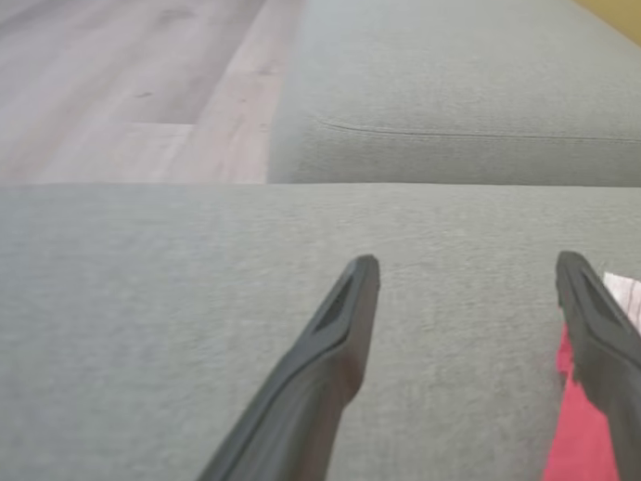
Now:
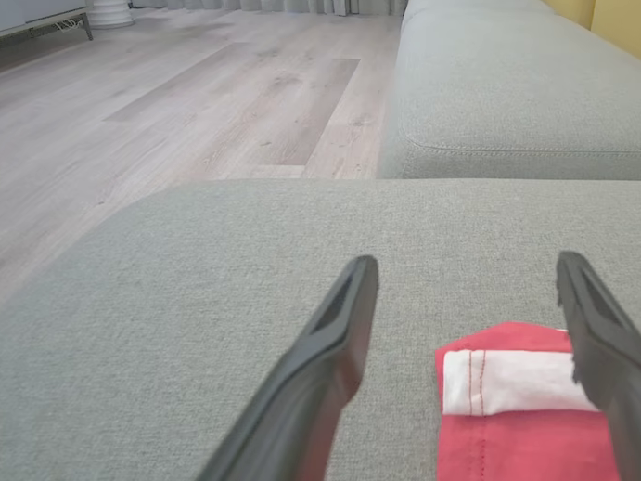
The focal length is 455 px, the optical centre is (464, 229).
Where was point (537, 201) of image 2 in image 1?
[491, 240]
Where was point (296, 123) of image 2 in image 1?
[186, 69]
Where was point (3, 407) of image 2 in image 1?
out of view
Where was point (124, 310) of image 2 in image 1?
out of view
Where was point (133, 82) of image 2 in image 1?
out of view
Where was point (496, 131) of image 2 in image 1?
[429, 106]
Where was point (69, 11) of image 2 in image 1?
out of view
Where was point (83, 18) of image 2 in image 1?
out of view
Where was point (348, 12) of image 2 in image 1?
out of view
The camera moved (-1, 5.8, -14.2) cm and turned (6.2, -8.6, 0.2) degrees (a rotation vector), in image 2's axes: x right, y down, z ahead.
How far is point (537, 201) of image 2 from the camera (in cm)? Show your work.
In image 1: (491, 240)
Lens distortion: small
Corrected for the turn = (491, 240) rotated by (-6.2, 8.6, -0.2) degrees = (561, 290)
Disparity in y = 290 - 201 = 89 px
Pixels from centre = 290 - 229 = 61 px
Depth = (focal length * move down - pixels from centre * move ahead) / disparity = (455 * 5.8 - 61 * (-14.2)) / 89 = (2639 - (-866.2)) / 89 = 3505.2 / 89 = 39.4 cm
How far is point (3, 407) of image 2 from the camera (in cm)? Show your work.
In image 1: out of view, so can't triangulate
Depth by eye ≈ 21.1 cm
